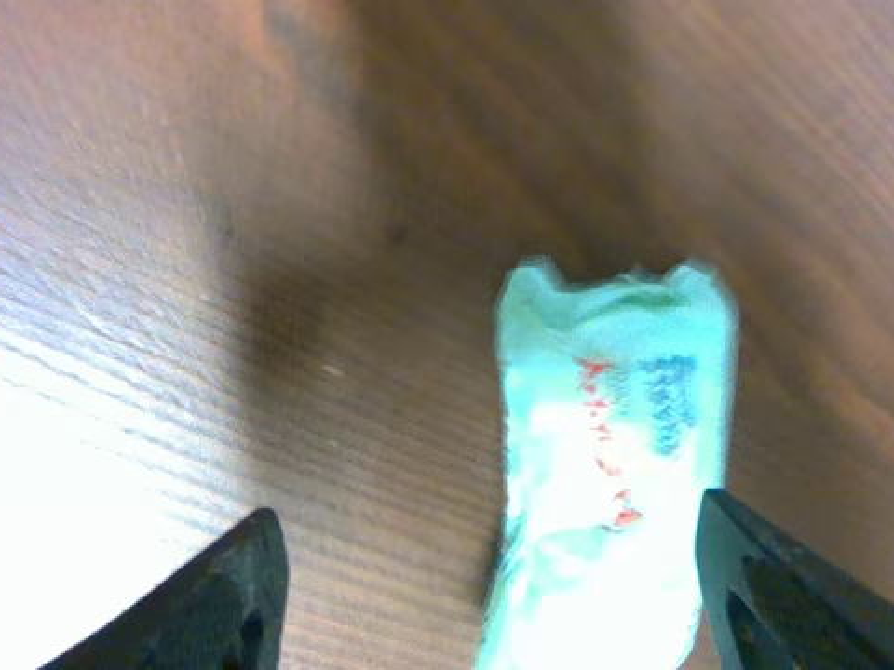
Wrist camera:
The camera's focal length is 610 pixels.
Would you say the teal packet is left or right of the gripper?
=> Right.
